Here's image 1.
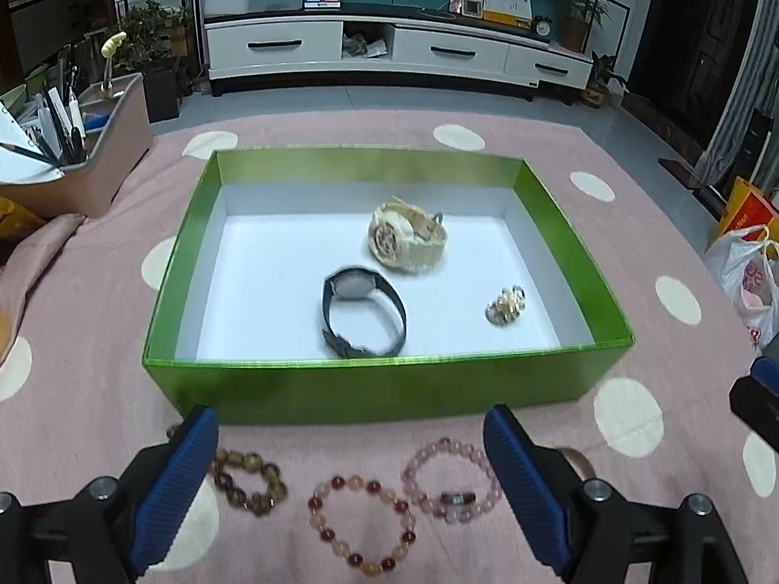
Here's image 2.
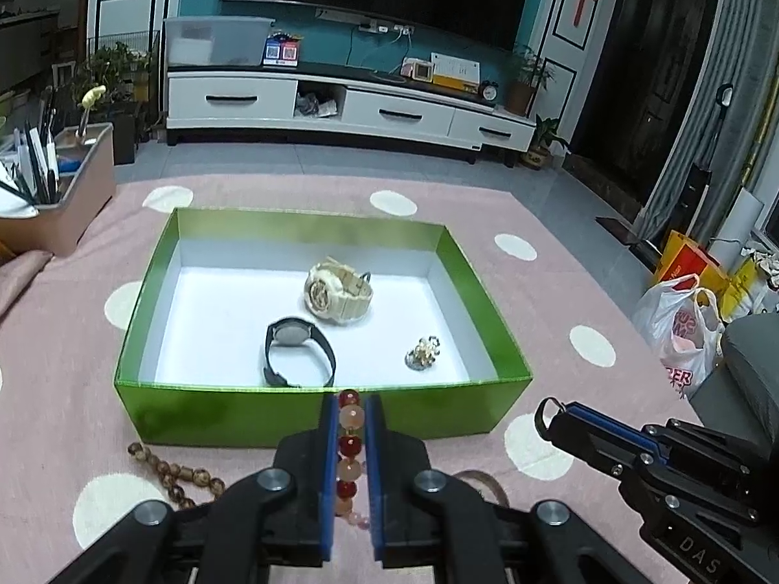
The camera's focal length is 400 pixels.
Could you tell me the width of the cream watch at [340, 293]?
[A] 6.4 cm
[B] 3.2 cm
A
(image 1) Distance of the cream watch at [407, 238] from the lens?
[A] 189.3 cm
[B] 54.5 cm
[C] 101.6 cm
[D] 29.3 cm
D
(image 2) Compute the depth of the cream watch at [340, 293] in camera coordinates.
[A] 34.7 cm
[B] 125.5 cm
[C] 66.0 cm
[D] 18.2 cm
A
